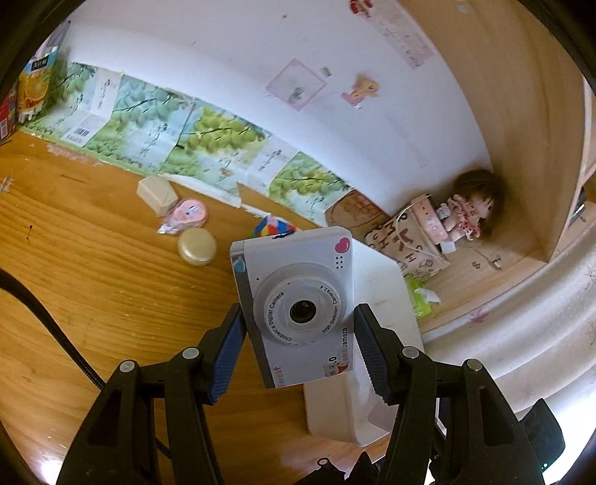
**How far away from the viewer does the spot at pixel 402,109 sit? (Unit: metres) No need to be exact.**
0.34 metres

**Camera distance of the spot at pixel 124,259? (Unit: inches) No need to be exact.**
8 inches

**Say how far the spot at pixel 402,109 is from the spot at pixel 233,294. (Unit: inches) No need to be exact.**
17 inches

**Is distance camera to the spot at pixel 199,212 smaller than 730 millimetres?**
Yes

